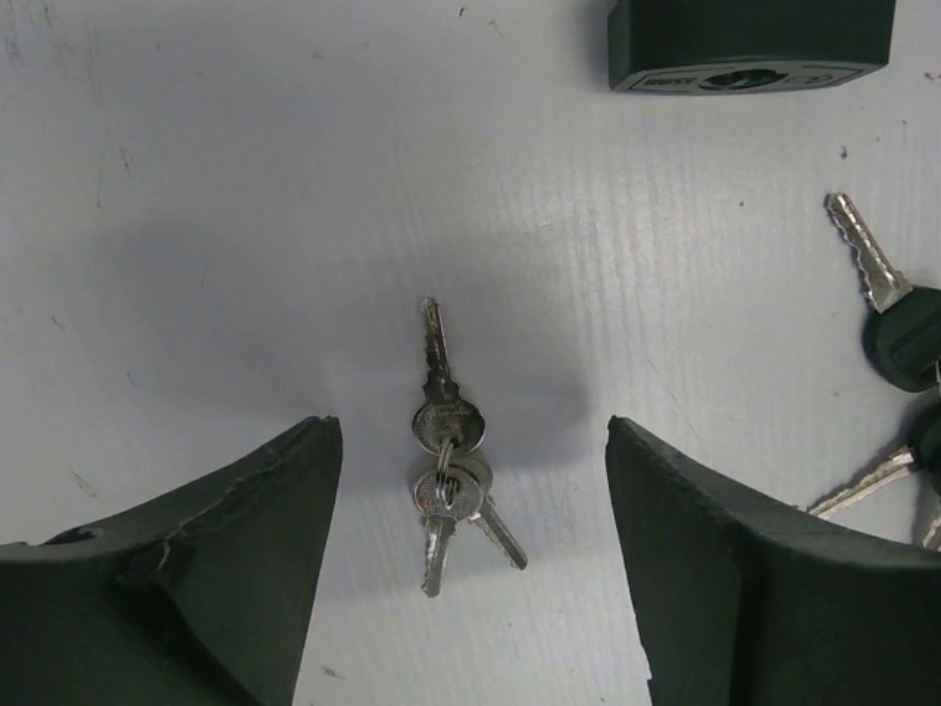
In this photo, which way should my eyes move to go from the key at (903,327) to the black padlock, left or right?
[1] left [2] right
[1]
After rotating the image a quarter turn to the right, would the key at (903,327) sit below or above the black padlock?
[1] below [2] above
[1]
